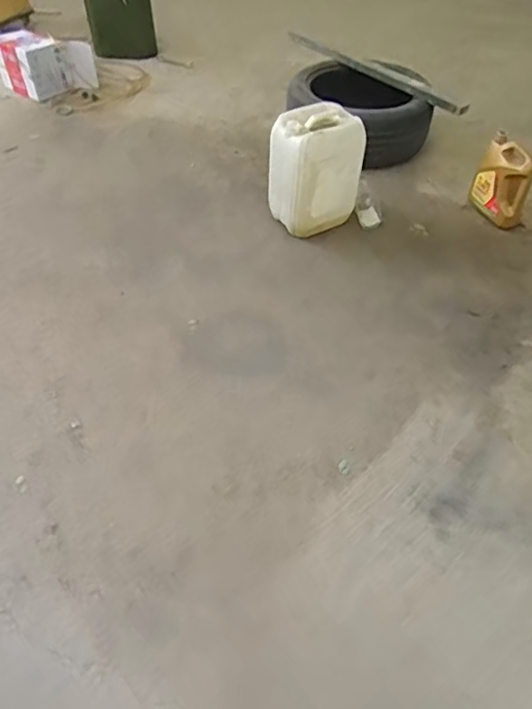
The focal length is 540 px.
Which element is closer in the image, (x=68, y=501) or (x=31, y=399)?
(x=68, y=501)

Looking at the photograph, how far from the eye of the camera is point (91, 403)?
1.372m

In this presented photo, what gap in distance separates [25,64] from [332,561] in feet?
7.272

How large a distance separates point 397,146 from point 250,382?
1140 mm

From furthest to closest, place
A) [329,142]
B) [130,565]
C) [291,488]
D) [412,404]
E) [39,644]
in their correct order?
1. [329,142]
2. [412,404]
3. [291,488]
4. [130,565]
5. [39,644]

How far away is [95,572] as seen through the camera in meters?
1.140

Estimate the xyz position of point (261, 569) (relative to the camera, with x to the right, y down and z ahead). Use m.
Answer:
(-0.009, 0.469, 1.181)

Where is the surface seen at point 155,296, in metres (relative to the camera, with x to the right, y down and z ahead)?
(-0.329, -0.173, 1.603)

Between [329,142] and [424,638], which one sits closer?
[424,638]

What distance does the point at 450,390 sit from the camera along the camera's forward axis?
1.450 m

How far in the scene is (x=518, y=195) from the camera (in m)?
1.743

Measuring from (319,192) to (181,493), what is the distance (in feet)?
3.285

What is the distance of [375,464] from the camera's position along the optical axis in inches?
52.42

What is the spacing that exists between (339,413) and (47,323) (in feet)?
2.770

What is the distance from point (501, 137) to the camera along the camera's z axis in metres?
1.718

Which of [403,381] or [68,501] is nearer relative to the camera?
[68,501]

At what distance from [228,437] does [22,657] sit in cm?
61.2

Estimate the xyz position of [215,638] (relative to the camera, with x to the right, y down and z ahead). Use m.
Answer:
(-0.101, 0.572, 1.086)

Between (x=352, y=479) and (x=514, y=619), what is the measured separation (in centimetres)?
43.6

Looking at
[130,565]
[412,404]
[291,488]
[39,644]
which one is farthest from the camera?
[412,404]

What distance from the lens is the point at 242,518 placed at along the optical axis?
1.235 m

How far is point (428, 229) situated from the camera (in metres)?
1.858

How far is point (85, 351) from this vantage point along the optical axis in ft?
4.783
